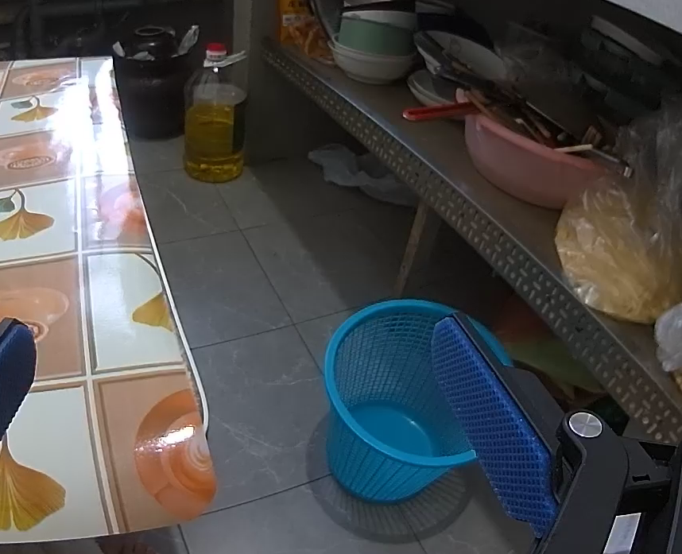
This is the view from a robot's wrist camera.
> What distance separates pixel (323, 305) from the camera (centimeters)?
96.5 centimeters
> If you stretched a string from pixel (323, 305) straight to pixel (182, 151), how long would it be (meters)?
0.661 meters
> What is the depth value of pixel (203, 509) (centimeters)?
19.3 centimeters
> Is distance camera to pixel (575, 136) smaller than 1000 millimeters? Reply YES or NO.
YES
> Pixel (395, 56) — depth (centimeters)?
84.5 centimeters
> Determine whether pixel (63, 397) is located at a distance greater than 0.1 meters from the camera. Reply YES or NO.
YES
